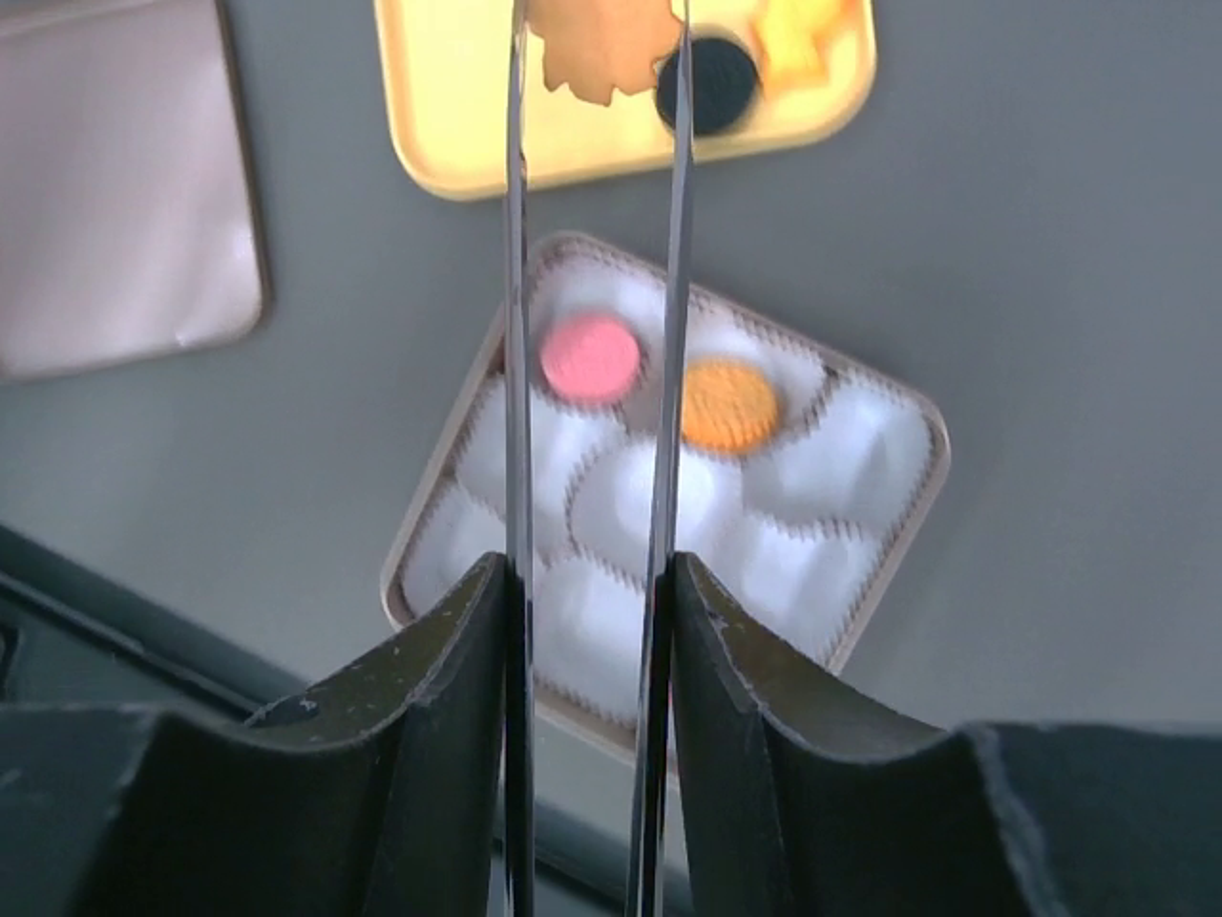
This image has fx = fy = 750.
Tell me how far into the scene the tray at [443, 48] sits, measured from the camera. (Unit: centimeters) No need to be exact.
~36 centimetres

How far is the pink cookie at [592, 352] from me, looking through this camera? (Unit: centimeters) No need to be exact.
~34 centimetres

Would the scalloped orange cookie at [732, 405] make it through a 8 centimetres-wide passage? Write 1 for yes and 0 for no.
1

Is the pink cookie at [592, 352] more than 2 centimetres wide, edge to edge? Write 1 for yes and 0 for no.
1

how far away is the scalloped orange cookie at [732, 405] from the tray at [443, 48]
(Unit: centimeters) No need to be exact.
~22 centimetres

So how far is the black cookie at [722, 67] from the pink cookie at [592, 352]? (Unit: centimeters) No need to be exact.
~14 centimetres

